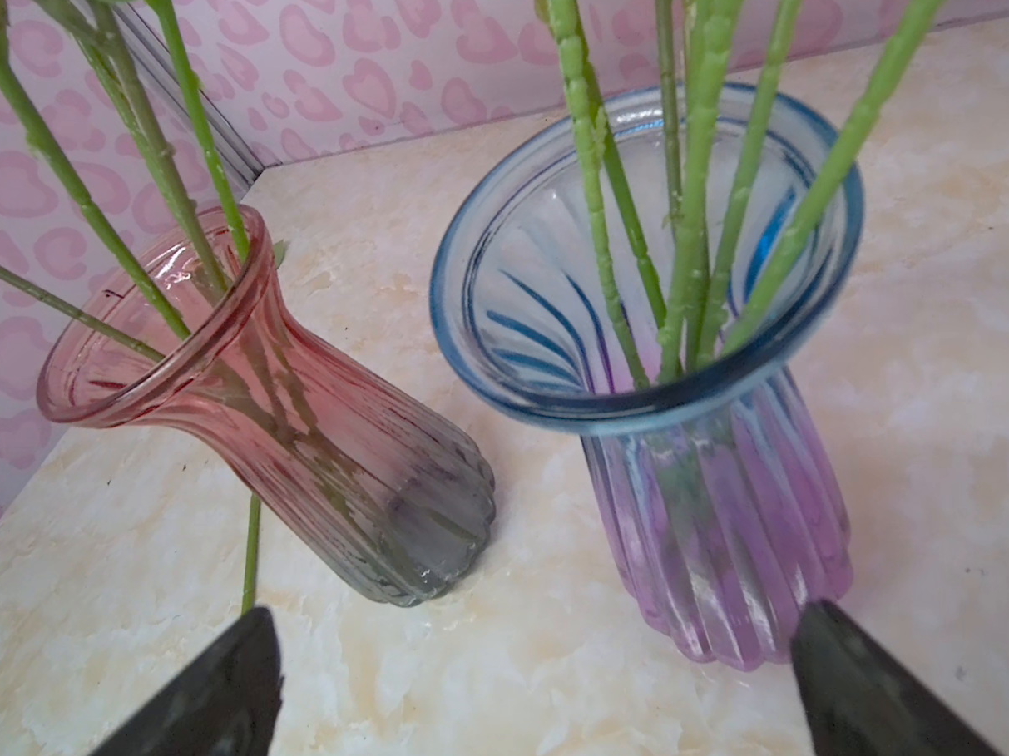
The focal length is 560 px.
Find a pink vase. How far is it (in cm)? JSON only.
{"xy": [370, 476], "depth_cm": 27.0}
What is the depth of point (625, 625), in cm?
28.5
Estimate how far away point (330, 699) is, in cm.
32.1
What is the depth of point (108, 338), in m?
0.229
